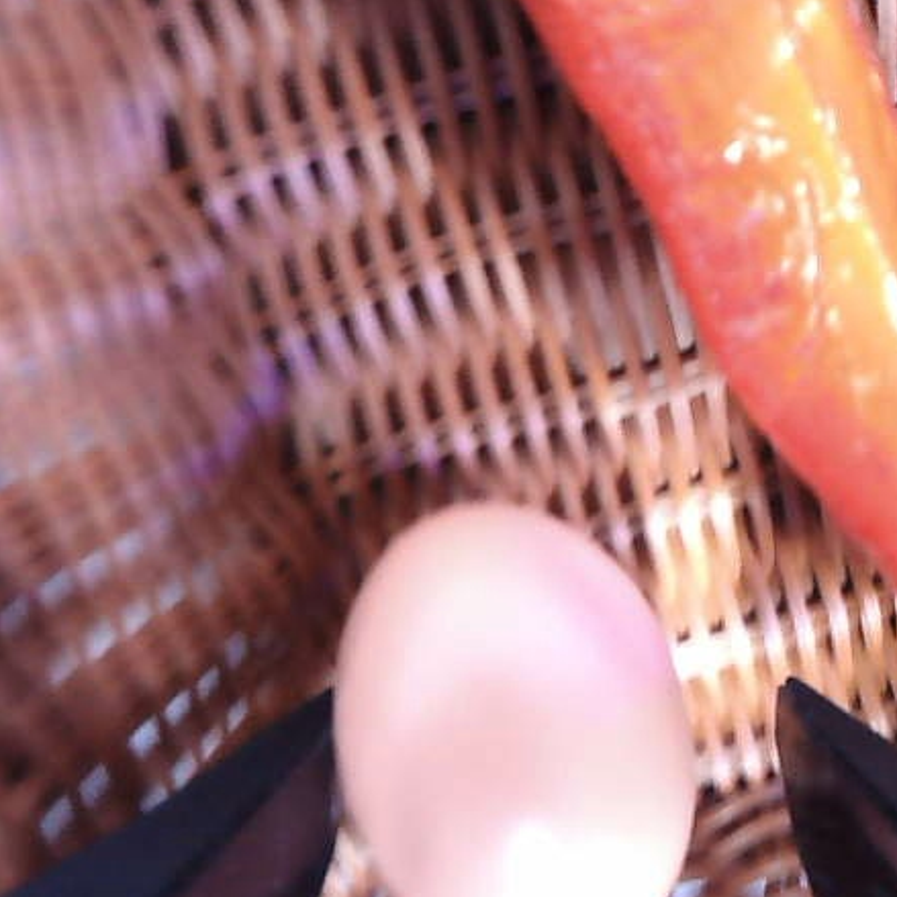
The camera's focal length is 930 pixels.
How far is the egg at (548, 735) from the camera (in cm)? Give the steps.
Physical size ≈ 4.2 cm
Endpoints: (338, 752), (687, 725)
Apparent size = √((687 - 338)² + (752 - 725)²) = 350 px
Depth = focal length · physical size / apparent size = 930 · 4.2 / 350 = 11.2 cm
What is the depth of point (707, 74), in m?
0.095
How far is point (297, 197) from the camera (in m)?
0.126
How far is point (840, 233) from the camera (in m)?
0.104
